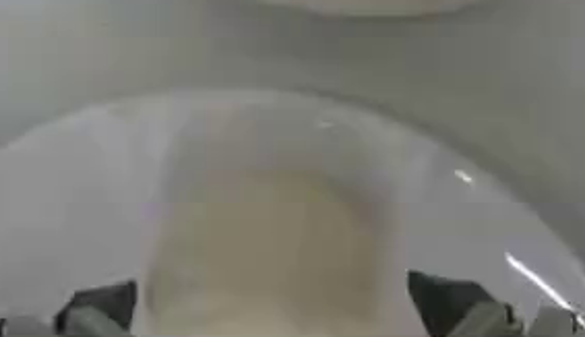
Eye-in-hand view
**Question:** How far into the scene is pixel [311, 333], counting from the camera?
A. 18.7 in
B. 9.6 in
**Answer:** B. 9.6 in

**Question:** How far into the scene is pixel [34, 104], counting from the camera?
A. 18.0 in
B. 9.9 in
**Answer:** B. 9.9 in

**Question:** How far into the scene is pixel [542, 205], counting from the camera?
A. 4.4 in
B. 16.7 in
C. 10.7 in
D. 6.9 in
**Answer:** C. 10.7 in

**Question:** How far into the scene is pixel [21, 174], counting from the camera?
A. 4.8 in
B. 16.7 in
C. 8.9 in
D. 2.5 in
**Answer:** C. 8.9 in

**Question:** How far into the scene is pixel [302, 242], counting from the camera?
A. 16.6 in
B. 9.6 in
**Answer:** B. 9.6 in

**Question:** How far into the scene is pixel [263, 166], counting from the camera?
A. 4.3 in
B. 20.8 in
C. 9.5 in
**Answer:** C. 9.5 in

